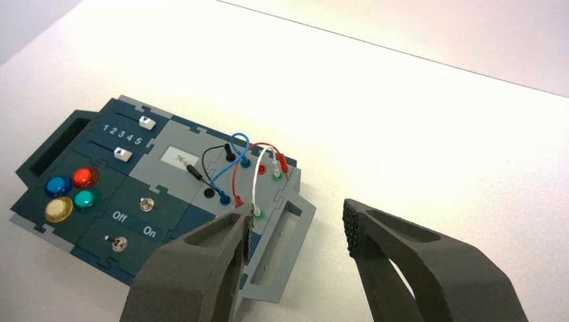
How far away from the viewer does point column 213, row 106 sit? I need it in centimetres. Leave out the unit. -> 53.9
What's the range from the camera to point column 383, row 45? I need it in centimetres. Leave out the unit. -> 60.4
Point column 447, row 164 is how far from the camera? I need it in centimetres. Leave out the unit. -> 47.0
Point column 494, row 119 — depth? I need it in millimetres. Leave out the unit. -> 511
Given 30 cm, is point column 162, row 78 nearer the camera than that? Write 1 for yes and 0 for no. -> 0
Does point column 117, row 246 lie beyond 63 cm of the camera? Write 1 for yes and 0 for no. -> 0
